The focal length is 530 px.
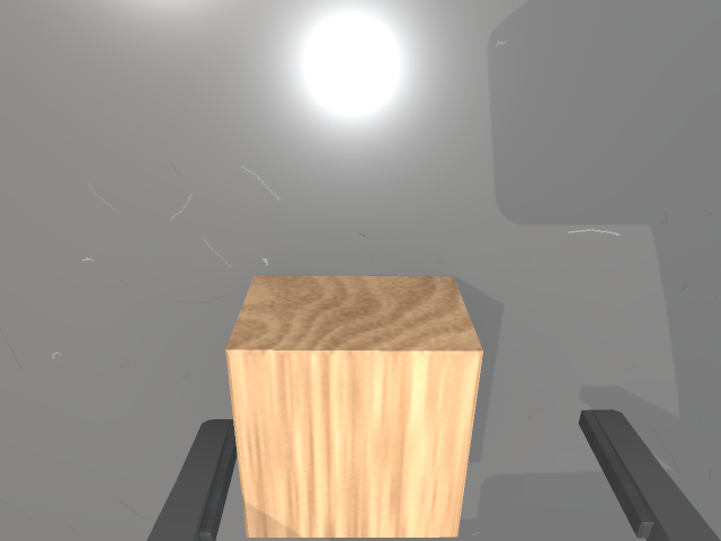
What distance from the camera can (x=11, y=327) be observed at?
0.124 metres

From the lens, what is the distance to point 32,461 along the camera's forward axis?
14.1 centimetres

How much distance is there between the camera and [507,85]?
0.102m

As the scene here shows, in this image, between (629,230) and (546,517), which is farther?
(546,517)

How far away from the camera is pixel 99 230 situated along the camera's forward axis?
11.4 cm

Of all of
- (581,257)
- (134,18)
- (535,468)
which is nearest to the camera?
(134,18)

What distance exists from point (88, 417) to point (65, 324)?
1.10 inches

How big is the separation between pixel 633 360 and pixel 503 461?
0.044 meters

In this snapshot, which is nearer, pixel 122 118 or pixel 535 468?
pixel 122 118

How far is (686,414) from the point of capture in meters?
0.138

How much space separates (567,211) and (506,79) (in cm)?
3.1

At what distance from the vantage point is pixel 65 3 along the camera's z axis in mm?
95

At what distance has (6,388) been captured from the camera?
13.1 cm

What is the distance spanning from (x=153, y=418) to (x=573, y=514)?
0.397ft

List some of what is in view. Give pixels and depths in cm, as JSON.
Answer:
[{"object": "block", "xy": [353, 405], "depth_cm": 9.6}]

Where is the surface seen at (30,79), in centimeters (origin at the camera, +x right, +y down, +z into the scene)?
(-6.3, -3.6, 10.0)

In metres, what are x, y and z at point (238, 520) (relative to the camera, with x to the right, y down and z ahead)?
(-0.035, 0.072, 0.152)

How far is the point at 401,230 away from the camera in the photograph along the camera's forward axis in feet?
0.376
